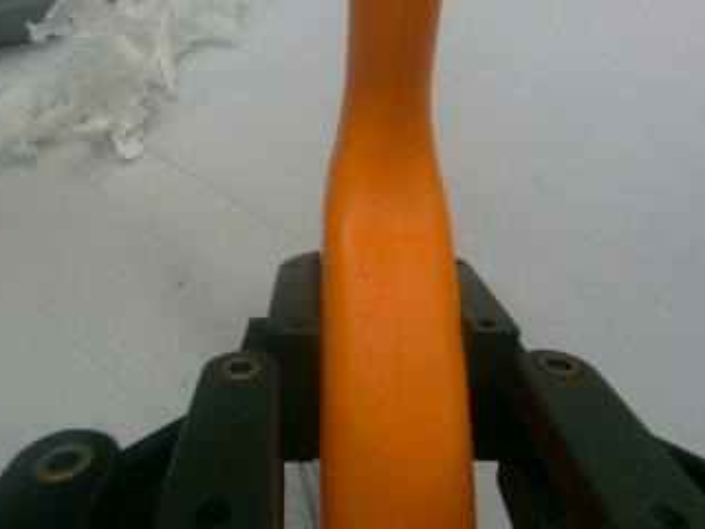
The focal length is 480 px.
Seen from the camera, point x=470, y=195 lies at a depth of 8.7 inches.
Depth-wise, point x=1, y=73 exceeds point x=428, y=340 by 8.8 inches.
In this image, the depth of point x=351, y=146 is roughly 3.7 inches.
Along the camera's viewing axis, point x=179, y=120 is 10.3 inches out.
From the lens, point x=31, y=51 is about 12.3 inches away.
